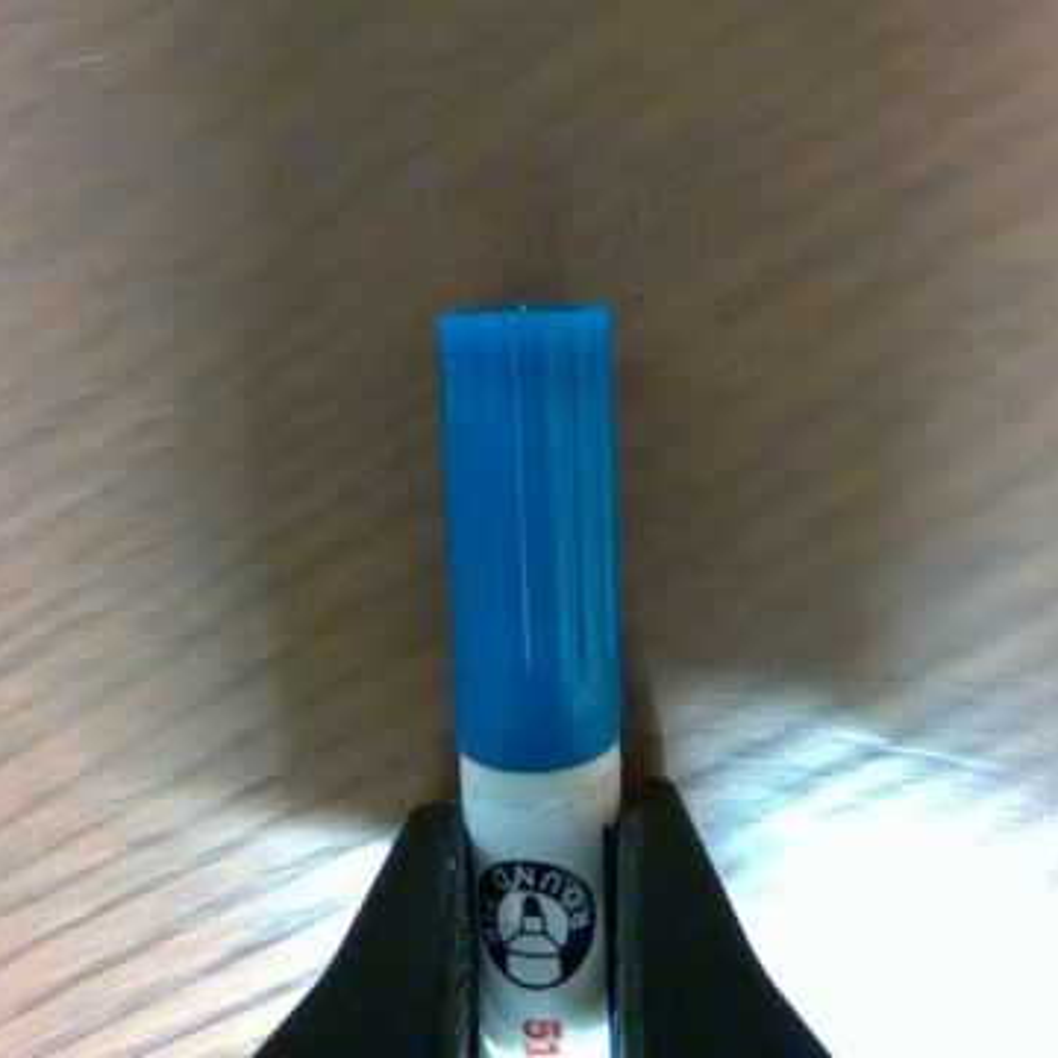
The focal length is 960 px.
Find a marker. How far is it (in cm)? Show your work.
Pixel: (521, 354)
Endpoints: (454, 686), (621, 680)
Apparent size = sqrt((621 - 454)**2 + (686 - 680)**2) = 167 px
Actual size ~ 1.5 cm
Distance = focal length * actual size / apparent size = 960 * 1.5 / 167 = 8.6 cm
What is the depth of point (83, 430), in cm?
9.4
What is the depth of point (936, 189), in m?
0.081
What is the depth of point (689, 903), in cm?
7.0
